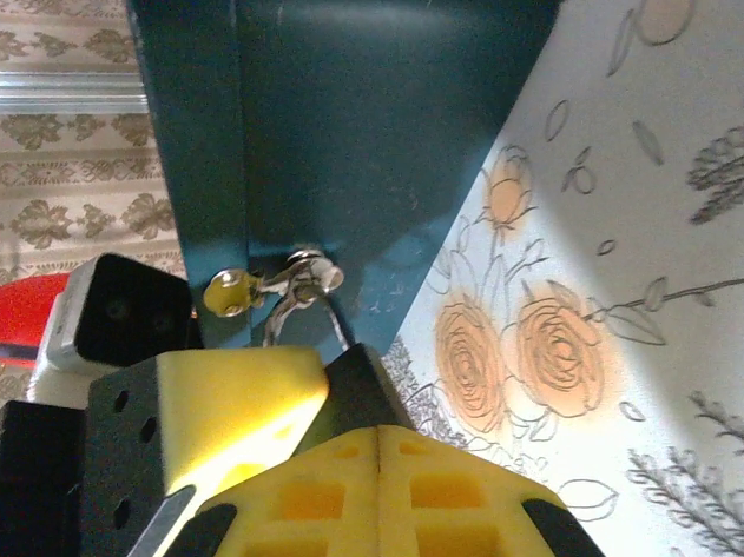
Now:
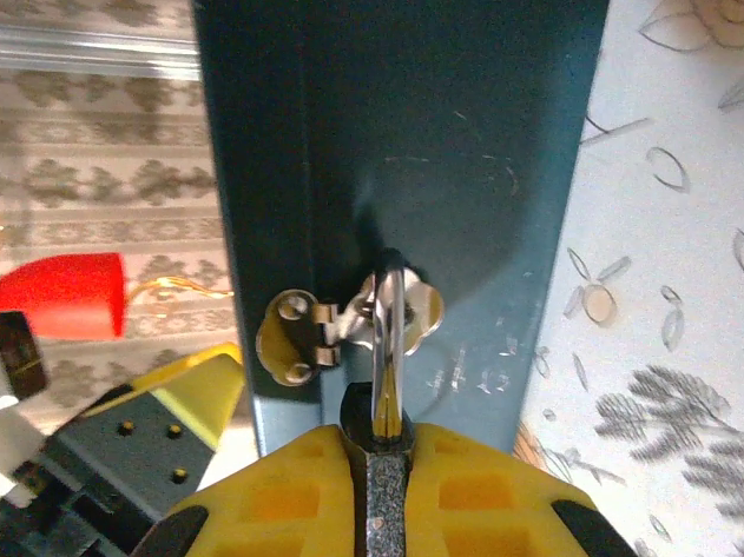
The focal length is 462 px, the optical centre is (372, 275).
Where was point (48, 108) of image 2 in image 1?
[38, 150]
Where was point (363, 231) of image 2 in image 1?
moved
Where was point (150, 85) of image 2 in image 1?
[140, 120]
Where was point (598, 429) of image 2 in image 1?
[693, 219]
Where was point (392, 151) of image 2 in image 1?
moved
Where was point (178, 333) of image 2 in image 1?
hidden
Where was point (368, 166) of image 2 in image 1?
moved
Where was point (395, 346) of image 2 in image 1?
moved
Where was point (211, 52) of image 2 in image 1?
moved
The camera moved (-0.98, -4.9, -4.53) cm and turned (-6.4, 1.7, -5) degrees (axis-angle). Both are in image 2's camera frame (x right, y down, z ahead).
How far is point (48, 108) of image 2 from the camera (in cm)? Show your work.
In image 1: (38, 150)
Lens distortion: small
Without the rotation = (38, 150) rotated by (6.4, -1.7, 5) degrees = (17, 57)
Shift in y = 57 − 108 = -51 px
Pixels from centre = 57 − 275 = -218 px
Depth = (focal length × move down − pixels from centre × move ahead) / shift = (462 × (-4.9) − (-218) × (-4.53)) / (-51) = (-2263.8 − 987.54) / (-51) = -3251.34 / (-51) = 63.8 cm
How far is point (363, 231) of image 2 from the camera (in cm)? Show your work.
In image 1: it moved, so can't triangulate
Estimated depth ≈ 10.4 cm
